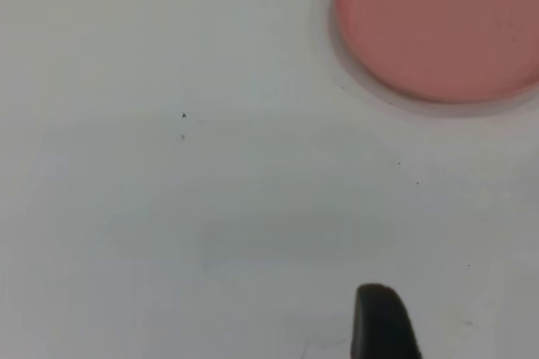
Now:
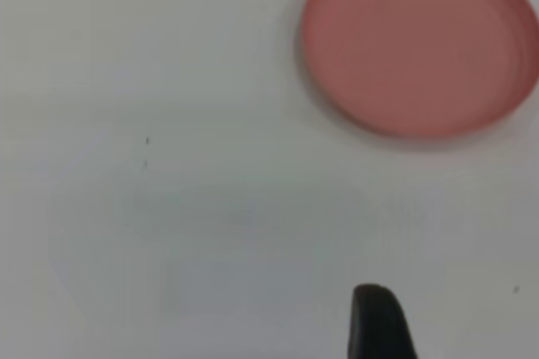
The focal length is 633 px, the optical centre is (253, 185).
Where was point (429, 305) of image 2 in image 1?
[475, 268]
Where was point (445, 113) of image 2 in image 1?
[486, 76]
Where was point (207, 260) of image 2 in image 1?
[247, 227]
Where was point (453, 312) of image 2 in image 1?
[500, 274]
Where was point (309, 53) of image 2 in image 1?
[344, 22]
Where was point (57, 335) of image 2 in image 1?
[102, 302]
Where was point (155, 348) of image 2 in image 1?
[198, 312]
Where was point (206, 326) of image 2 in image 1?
[247, 291]
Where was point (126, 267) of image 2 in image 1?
[167, 235]
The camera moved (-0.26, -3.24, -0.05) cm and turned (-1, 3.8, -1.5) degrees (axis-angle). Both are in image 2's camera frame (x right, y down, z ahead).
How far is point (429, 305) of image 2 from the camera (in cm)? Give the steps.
Match in image 1: (475, 268)
Lens distortion: small
Without the rotation = (475, 268) rotated by (1, -3.8, 1.5) degrees = (426, 260)
Shift in y = 260 - 305 = -45 px
Pixels from centre = 260 - 185 = 75 px
Depth = (focal length * move down - pixels from centre * move ahead) / shift = (633 * (-3.24) - 75 * (-0.05)) / (-45) = (-2050.92 - (-3.75)) / (-45) = -2047.17 / (-45) = 45.5 cm
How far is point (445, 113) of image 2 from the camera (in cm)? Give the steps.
Match in image 1: (486, 76)
Lens distortion: small
Without the rotation = (486, 76) rotated by (1, -3.8, 1.5) degrees = (443, 73)
Shift in y = 73 - 113 = -40 px
Pixels from centre = 73 - 185 = -112 px
Depth = (focal length * move down - pixels from centre * move ahead) / shift = (633 * (-3.24) - (-112) * (-0.05)) / (-40) = (-2050.92 - 5.6) / (-40) = -2056.52 / (-40) = 51.4 cm
